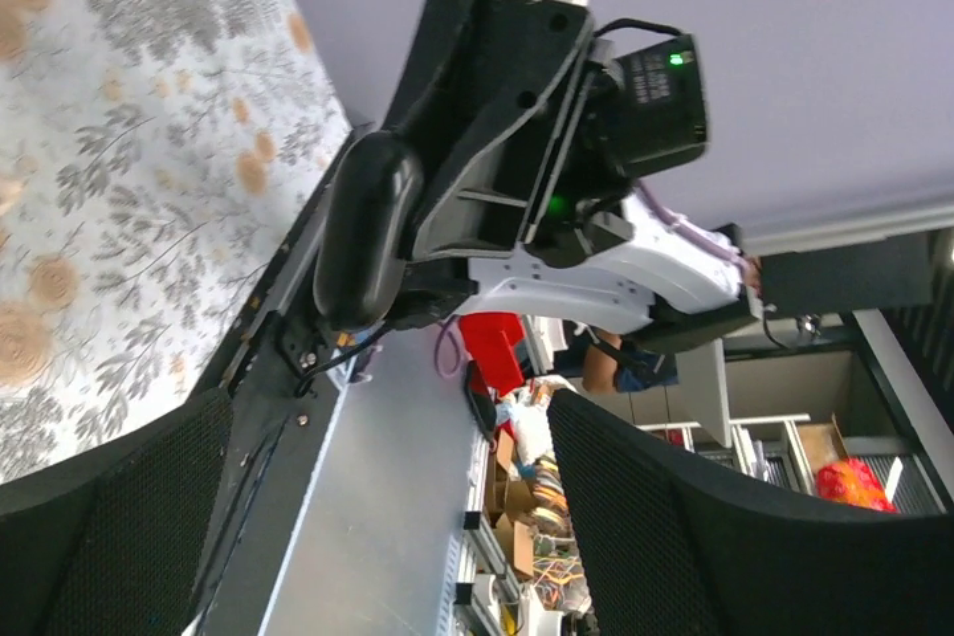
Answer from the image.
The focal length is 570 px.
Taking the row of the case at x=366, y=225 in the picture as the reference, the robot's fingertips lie below it.
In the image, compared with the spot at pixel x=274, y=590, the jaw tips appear higher.
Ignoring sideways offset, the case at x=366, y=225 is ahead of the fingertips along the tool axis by 5 centimeters.
